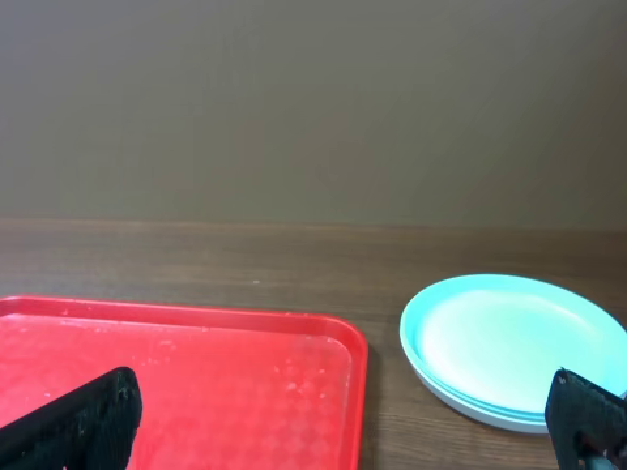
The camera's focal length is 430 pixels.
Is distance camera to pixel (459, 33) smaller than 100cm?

Yes.

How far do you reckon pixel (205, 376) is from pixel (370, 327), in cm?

15.5cm.

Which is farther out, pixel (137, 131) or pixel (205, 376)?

Pixel (137, 131).

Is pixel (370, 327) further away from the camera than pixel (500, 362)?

Yes.

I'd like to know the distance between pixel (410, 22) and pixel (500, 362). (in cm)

39.9cm.

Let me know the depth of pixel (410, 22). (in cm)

50.3cm.

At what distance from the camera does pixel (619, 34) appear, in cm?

46.9cm.

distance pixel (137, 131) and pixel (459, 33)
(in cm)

45.4cm.

